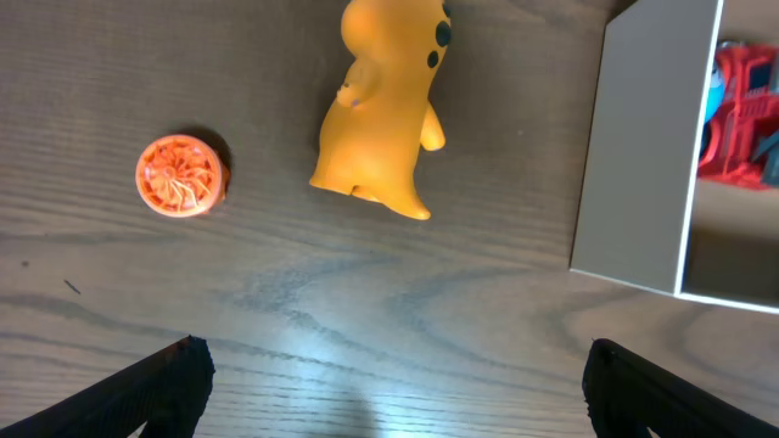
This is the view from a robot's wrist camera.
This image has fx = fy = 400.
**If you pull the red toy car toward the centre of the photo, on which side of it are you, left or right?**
Left

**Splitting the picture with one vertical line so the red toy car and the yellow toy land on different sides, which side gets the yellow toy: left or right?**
Left

